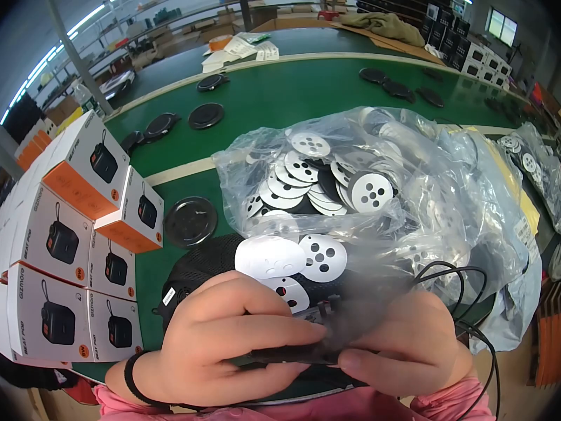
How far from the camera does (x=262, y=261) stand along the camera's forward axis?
24.6 centimetres

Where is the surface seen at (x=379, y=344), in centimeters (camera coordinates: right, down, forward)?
(5.2, 7.0, 8.8)

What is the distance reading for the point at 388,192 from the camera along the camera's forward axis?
0.932 feet

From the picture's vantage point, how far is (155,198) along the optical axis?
1.085 feet

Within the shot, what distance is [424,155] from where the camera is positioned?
0.985ft

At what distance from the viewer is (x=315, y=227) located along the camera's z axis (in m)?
0.255

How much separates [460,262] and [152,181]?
588mm

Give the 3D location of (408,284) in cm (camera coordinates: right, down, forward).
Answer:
(15.5, 8.9, 21.8)

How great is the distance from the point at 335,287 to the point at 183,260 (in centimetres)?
21.8

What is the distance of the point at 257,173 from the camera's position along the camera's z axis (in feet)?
0.957

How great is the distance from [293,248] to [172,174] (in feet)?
0.980

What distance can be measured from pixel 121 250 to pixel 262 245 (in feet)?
0.800

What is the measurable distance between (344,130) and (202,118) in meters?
0.330

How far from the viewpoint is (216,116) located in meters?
0.465

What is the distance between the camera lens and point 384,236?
0.220 m

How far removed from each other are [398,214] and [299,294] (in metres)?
0.141

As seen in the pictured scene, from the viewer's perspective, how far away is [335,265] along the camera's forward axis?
0.228 metres

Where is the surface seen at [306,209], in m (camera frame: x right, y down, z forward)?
(0.035, -0.002, 0.294)
